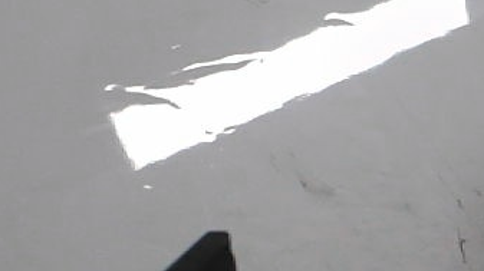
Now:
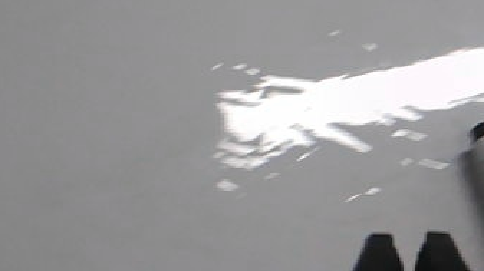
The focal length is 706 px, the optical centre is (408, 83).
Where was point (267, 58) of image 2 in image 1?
[9, 147]
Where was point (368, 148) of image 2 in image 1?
hidden
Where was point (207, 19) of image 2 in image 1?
out of view
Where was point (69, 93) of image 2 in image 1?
out of view
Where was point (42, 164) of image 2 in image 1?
out of view
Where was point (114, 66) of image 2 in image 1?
out of view
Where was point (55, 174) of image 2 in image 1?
out of view
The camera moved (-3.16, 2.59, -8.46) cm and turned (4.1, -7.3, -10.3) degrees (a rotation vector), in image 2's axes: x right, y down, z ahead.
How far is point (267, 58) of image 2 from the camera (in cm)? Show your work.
Same point in image 1: (9, 147)
Lens distortion: small
Corrected for the turn = (9, 147) rotated by (-4.1, 7.3, 10.3) degrees = (109, 132)
Disparity in x = 109 − 267 = -158 px
Pixels from centre = 109 − 408 = -299 px
Depth = (focal length × move right − pixels from centre × move ahead) ÷ disparity = (706 × (-3.16) − (-299) × (-8.46)) ÷ (-158) = (-2230.96 − 2529.54) ÷ (-158) = -4760.5 ÷ (-158) = 30.1 cm
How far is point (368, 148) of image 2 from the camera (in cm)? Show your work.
Same point in image 1: hidden, so can't triangulate
Depth by eye ≈ 29.6 cm
